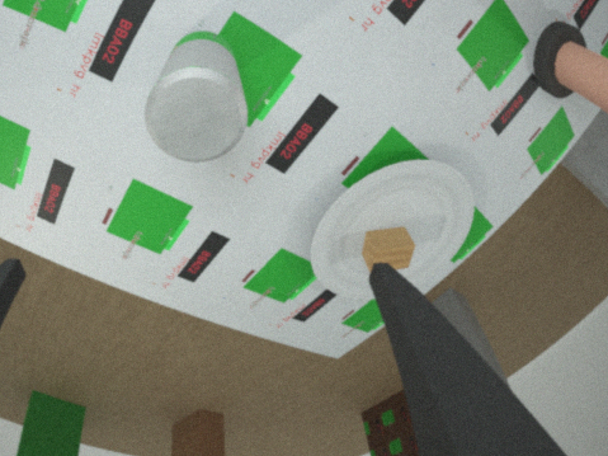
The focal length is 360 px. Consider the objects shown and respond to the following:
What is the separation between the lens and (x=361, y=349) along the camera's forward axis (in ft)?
7.57

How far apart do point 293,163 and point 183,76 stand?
0.20 meters

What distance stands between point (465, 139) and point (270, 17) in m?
0.25

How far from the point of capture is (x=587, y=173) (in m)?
1.16

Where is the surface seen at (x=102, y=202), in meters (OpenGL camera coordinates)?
(-0.208, 0.026, -0.326)

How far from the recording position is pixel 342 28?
271 mm

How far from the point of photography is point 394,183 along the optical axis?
37.7 centimetres

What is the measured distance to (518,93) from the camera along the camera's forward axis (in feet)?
1.14

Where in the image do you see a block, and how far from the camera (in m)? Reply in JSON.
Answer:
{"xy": [389, 248], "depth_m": 0.402}

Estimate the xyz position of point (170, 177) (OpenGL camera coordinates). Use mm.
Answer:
(-129, 50, -327)

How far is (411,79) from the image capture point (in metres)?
0.31

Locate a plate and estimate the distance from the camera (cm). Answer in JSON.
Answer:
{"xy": [390, 205], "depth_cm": 40.5}

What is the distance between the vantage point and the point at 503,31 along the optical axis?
11.61 inches

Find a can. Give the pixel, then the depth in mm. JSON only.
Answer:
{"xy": [197, 100], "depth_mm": 158}

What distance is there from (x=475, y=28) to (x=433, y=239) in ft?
0.87

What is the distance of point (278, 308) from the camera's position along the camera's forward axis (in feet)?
1.62
